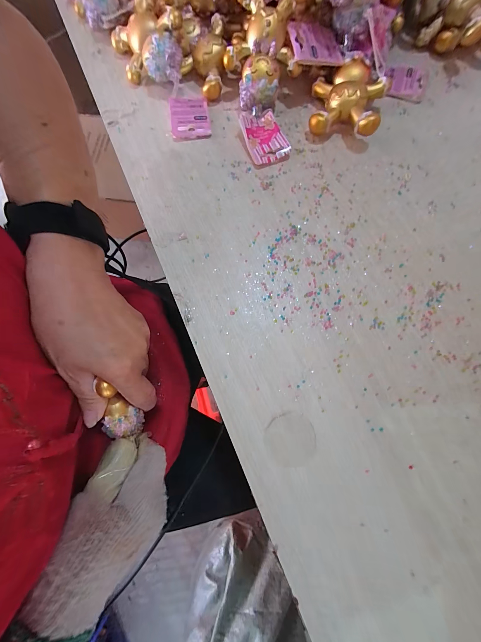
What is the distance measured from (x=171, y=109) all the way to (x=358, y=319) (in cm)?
33.8

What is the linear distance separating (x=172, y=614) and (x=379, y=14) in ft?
5.09

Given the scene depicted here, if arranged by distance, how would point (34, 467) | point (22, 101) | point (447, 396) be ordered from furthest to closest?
point (447, 396) → point (22, 101) → point (34, 467)

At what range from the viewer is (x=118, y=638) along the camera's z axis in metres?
0.86

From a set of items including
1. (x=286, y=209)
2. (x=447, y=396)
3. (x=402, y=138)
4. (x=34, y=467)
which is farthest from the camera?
(x=402, y=138)

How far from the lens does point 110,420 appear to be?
20.7 centimetres

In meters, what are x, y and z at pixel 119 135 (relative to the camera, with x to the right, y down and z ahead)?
(-0.146, -0.224, 0.302)

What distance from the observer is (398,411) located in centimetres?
22.6

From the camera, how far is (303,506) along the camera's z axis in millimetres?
209

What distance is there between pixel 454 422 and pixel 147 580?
3.867 ft

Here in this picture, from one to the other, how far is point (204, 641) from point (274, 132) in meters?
0.93

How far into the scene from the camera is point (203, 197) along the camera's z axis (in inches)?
11.08

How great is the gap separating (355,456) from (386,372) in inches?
3.19

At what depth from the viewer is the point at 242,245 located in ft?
0.88

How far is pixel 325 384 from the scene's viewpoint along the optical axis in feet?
0.76

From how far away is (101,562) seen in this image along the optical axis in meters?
0.17

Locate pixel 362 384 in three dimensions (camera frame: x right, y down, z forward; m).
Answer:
(0.113, 0.059, 0.232)

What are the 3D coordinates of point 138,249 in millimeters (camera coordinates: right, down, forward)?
(-430, -303, 1054)

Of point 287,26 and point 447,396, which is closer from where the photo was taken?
point 447,396

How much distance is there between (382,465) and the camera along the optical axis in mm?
215

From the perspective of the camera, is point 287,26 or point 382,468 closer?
point 382,468

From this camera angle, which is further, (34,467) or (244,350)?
(244,350)

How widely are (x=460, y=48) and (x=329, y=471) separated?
1.825 feet
